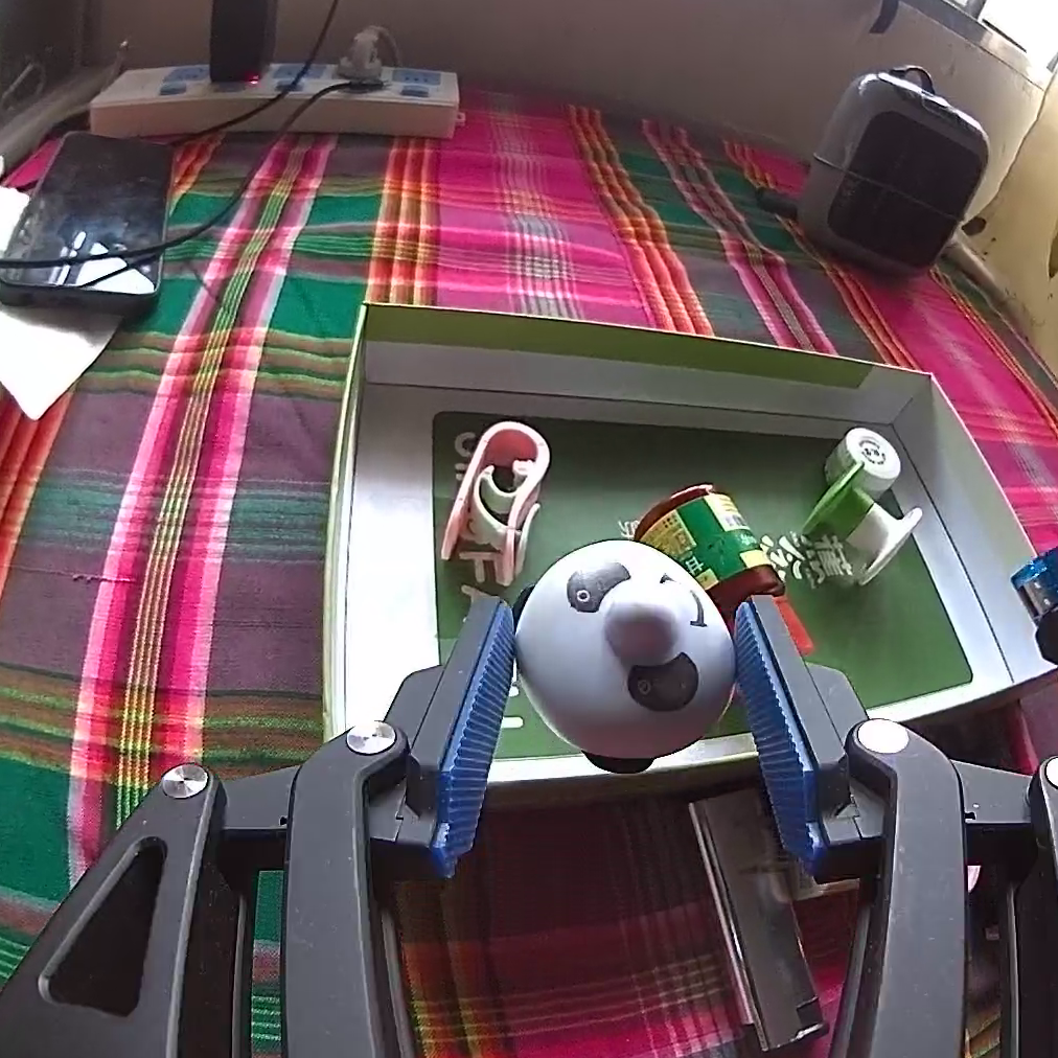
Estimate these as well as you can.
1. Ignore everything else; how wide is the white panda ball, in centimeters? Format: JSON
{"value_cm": 3.7}
